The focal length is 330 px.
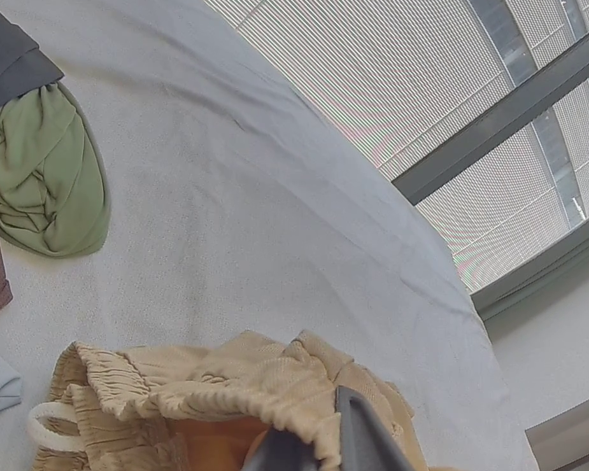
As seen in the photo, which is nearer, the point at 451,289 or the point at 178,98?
the point at 178,98

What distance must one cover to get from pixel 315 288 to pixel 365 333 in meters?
0.11

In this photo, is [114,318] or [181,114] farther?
[181,114]

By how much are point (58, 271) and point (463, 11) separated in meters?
1.42

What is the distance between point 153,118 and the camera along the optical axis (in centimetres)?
37.4

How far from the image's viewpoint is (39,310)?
0.18 m

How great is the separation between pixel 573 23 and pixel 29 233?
1.86m

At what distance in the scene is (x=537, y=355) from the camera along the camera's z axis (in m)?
1.57

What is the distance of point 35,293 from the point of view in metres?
0.18

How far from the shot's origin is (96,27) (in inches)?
14.32

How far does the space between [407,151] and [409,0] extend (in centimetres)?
65.4

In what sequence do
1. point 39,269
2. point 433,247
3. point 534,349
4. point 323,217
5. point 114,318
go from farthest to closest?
point 534,349, point 433,247, point 323,217, point 114,318, point 39,269

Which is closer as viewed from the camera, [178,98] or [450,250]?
[178,98]

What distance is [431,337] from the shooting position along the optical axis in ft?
2.17

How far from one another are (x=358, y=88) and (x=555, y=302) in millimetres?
1693

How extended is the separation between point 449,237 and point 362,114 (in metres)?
0.83

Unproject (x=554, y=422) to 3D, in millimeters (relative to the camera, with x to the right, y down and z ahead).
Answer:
(1559, 1174, 1499)

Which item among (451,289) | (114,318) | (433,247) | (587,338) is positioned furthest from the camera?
(587,338)

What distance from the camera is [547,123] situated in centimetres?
121.4

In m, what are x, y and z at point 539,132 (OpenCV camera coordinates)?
(1.131, -0.473, 1.247)

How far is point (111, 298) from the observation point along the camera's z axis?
22.8cm

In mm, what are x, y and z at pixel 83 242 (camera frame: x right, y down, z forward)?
(-155, 6, 220)

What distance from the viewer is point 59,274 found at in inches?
8.09
